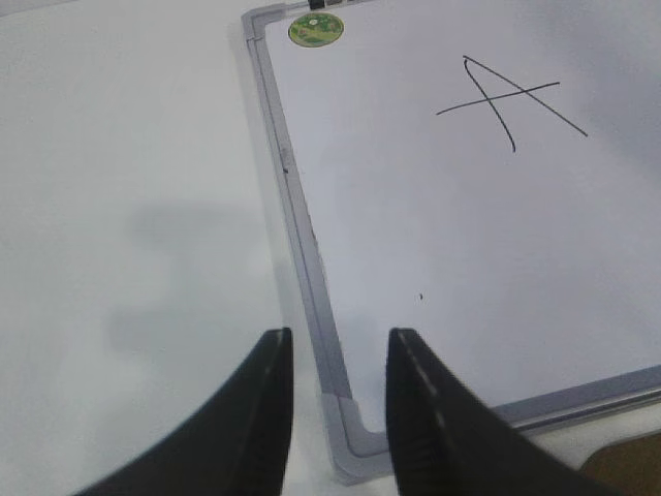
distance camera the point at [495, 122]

44.3 cm

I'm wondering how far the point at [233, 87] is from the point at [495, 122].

24.6 cm

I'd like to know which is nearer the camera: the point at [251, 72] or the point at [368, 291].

the point at [368, 291]

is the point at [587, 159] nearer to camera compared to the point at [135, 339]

no

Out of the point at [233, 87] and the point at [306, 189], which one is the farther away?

the point at [233, 87]

